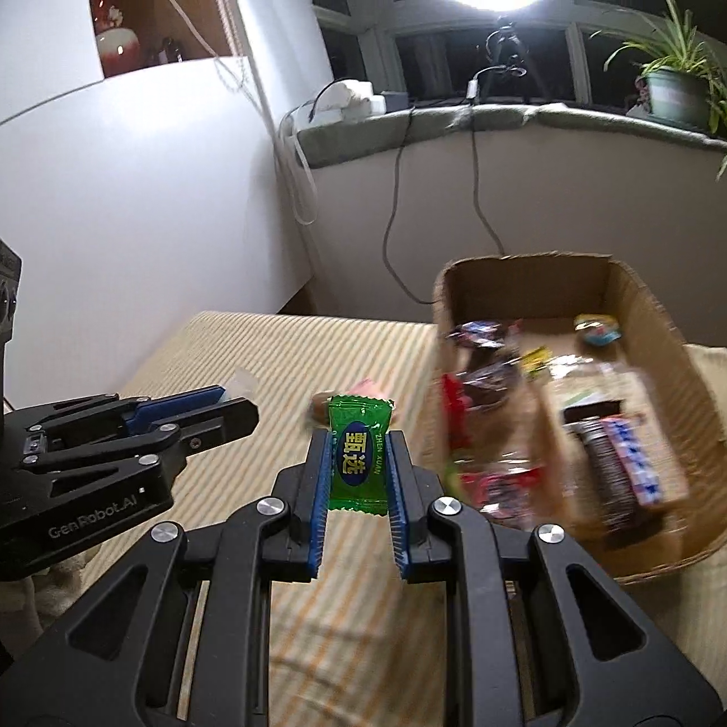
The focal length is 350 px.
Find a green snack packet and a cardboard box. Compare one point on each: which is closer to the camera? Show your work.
Green snack packet: at (358, 420), depth ≈ 12.5 cm
Cardboard box: at (545, 288), depth ≈ 27.6 cm
Comparison: 12.5 < 27.6
Answer: green snack packet
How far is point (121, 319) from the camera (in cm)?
38.7
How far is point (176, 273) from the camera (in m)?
0.460
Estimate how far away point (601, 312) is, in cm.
26.7
